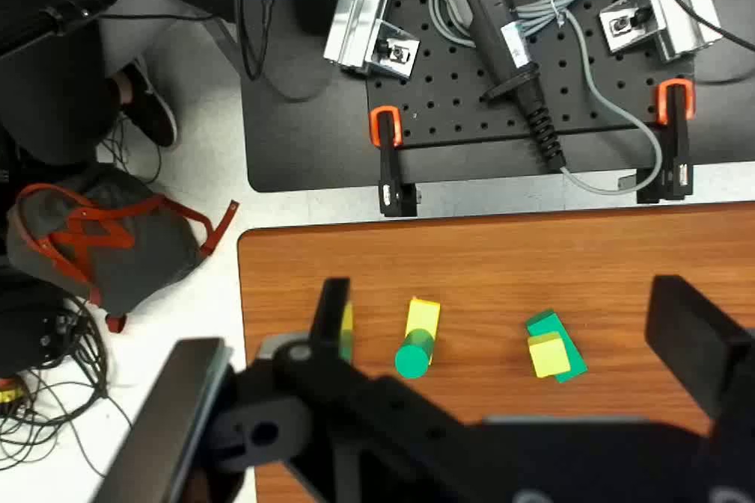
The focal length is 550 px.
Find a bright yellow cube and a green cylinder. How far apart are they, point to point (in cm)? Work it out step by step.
Bright yellow cube: pixel (548, 350), depth ≈ 48.6 cm
Green cylinder: pixel (414, 354), depth ≈ 49.2 cm
Offset across the image ≈ 11.8 cm
Depth offset = 49.2 − 48.6 = 0.6 cm
Total distance = √(offset across the image² + depth offset²) = √(11.8² + 0.6²) = 11.8 cm
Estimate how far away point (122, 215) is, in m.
1.194
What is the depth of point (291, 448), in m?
0.103
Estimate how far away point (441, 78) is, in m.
0.544
